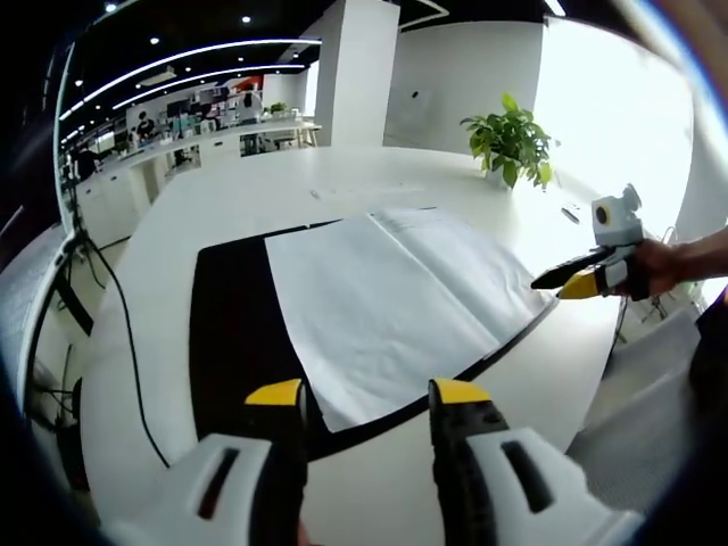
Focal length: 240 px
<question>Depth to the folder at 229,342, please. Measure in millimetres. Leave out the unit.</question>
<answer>203</answer>
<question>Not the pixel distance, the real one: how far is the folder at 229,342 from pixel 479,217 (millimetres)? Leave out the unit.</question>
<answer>528</answer>
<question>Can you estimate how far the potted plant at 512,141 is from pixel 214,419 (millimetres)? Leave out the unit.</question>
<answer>1001</answer>
